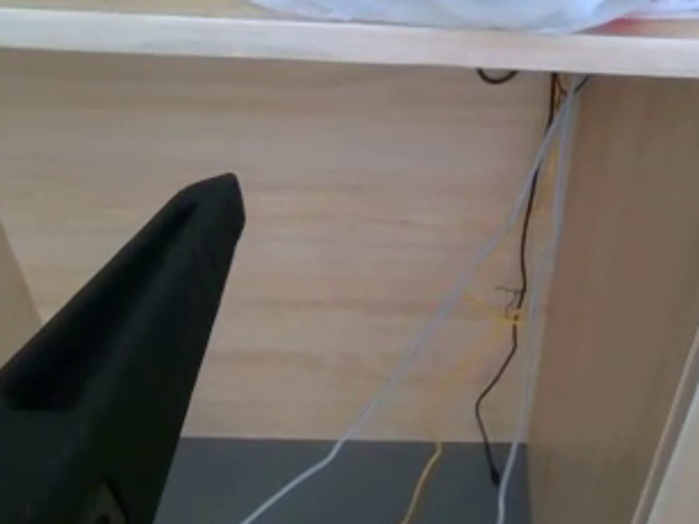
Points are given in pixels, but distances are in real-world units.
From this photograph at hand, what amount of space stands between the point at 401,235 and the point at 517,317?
0.680 ft

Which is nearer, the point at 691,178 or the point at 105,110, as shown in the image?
the point at 691,178

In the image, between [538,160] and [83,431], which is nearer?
[83,431]

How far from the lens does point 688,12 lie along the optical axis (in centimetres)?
30.1

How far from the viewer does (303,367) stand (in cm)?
116.6

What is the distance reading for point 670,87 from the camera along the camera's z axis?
1.558 ft

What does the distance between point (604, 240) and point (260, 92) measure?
435mm

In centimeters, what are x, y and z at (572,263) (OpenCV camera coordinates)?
(25.0, 0.3, 80.0)

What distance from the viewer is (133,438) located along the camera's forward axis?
0.308ft

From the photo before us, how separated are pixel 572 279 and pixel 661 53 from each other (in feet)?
1.685

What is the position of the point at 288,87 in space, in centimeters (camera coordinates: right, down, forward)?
(-6.8, -19.9, 86.0)

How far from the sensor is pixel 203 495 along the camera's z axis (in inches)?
47.84

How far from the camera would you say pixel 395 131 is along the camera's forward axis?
2.859ft

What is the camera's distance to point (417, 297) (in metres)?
1.035

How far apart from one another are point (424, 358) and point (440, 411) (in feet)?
0.402

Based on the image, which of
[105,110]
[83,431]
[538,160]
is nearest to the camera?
[83,431]

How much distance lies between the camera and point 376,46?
1.057ft

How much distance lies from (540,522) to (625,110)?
0.649 meters

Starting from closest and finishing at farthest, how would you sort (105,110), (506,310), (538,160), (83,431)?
(83,431), (538,160), (105,110), (506,310)

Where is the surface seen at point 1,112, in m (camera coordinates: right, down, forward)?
(-0.406, -0.178, 0.944)

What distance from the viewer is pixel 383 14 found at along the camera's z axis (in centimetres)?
31.5

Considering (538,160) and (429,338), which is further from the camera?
(429,338)

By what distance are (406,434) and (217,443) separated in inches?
12.17
